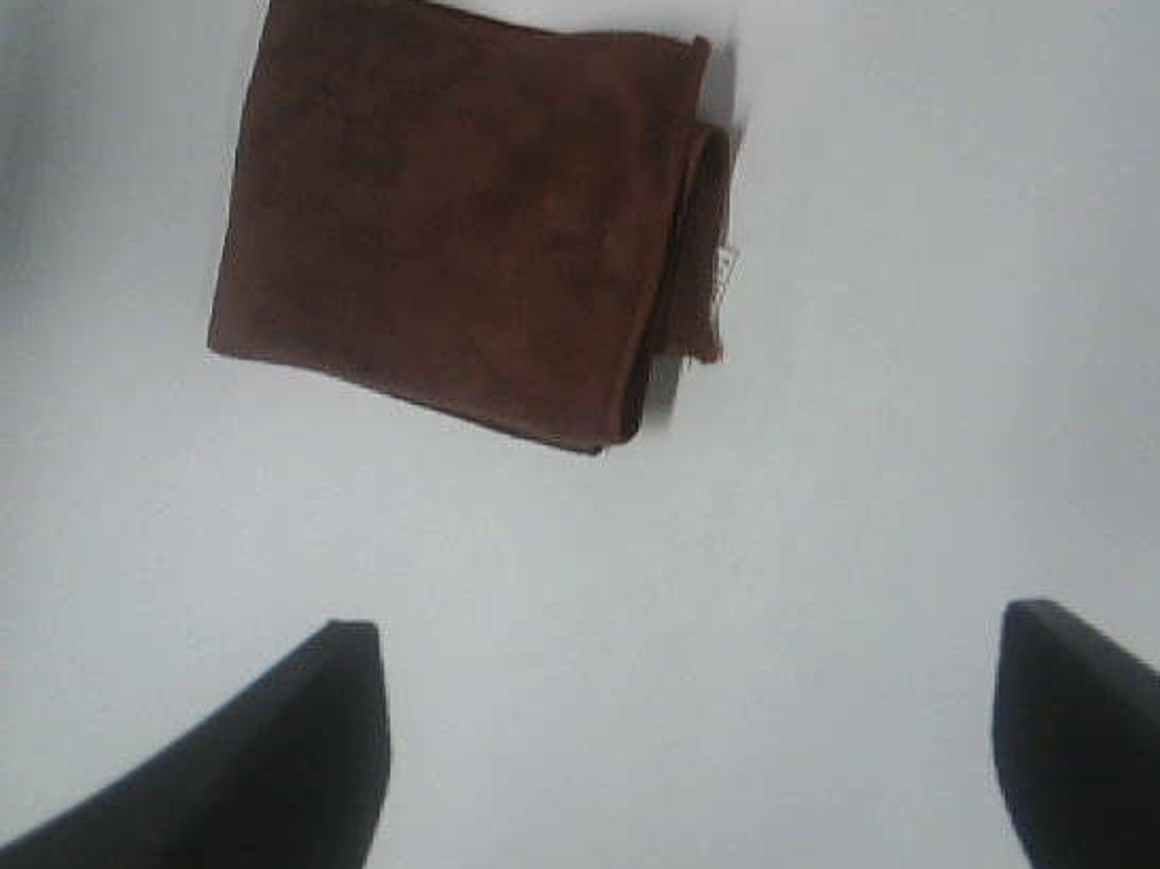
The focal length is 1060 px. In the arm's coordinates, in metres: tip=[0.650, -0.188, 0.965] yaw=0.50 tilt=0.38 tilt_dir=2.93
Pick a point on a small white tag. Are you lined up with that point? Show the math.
Small white tag: at (726, 276)
Where the gripper would land: (868, 432)
Offset right in the image: about -0.047 m
Offset up in the image: about 0.049 m
Image right, in the arm's axes = (cos(yaw), sin(yaw)) = (cos(0.50), sin(0.50)) = (0.878, 0.479)
Image up, in the arm's axes = (-sin(yaw), cos(yaw)) = (-0.479, 0.878)
Move = offset right * image right + offset up * image up = -0.047 * (0.878, 0.479) + 0.049 * (-0.479, 0.878) = (-0.065, 0.021) m
Goal = tip + move = (0.650, -0.188) + (-0.065, 0.021) = (0.585, -0.167) m
Distance to move = sqrt((-0.065)^2 + 0.021^2) = 0.068 m
Lined up (within 0.02 m)? 0.068 >= 0.02, so no
